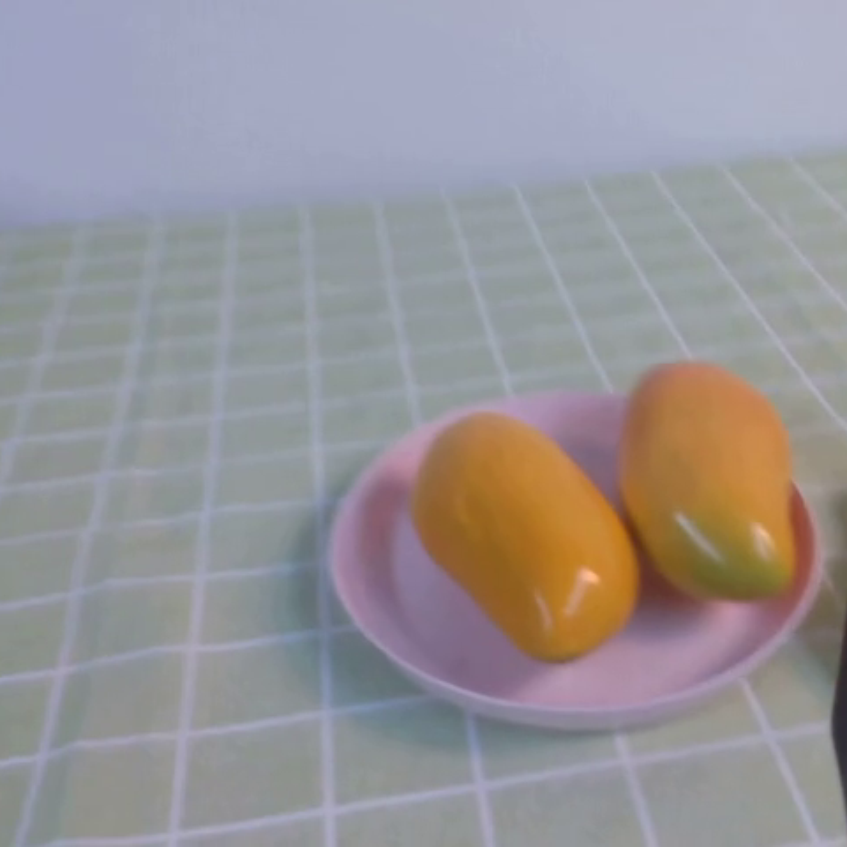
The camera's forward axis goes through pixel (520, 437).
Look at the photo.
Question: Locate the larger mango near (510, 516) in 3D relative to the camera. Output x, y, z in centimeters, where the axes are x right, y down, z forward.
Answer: (-0.4, 2.7, 36.8)

